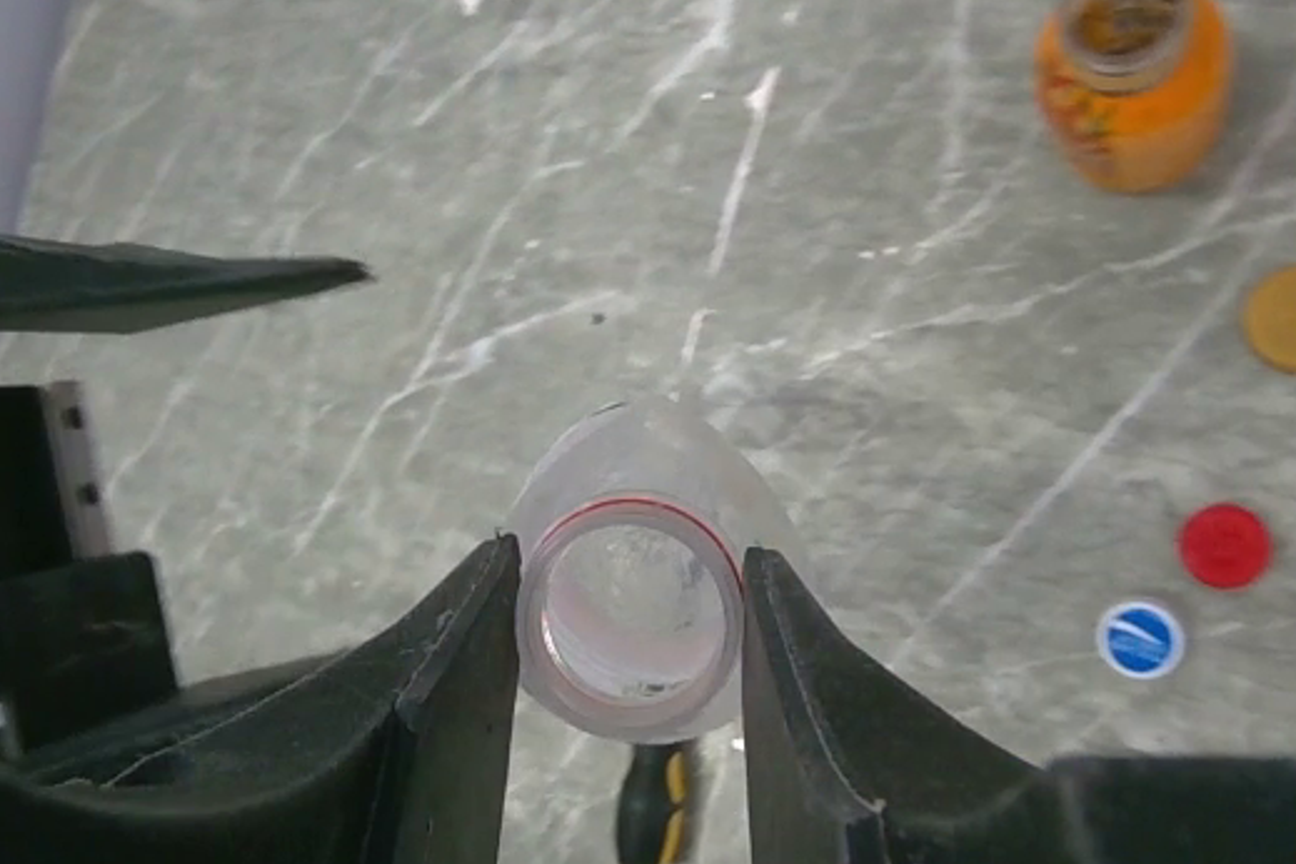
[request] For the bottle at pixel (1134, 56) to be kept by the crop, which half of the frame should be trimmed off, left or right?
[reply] left
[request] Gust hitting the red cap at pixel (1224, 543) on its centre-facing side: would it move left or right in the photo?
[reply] right
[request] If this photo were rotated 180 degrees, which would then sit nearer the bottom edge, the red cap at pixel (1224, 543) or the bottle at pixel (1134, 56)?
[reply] the bottle
